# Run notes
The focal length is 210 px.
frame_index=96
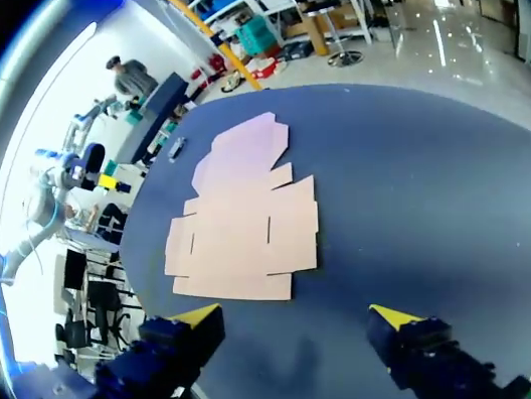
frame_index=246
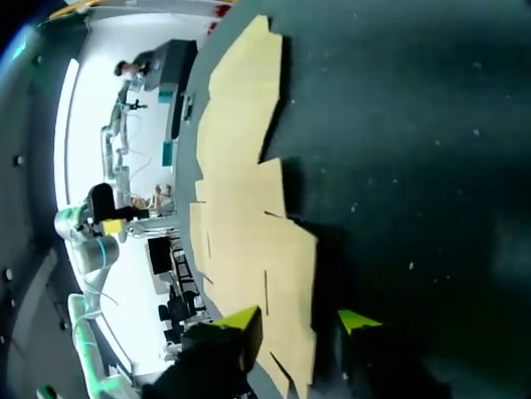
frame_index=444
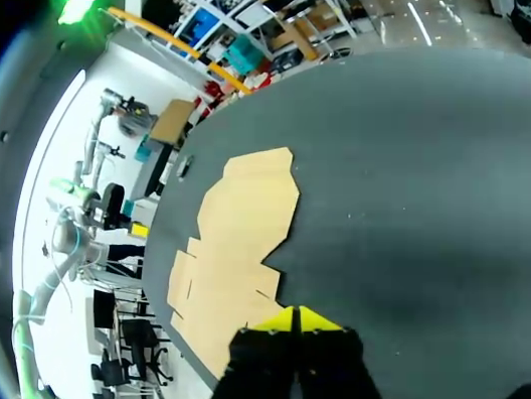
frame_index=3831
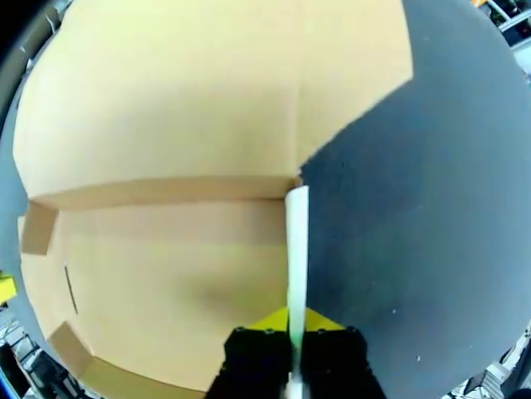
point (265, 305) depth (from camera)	0.101 m
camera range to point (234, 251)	0.104 m
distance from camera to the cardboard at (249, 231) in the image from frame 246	0.183 m
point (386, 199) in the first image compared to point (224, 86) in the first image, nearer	point (386, 199) in the first image
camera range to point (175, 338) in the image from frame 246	3.123 m
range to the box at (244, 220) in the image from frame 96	0.366 m
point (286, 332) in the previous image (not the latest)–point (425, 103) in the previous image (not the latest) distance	0.290 m
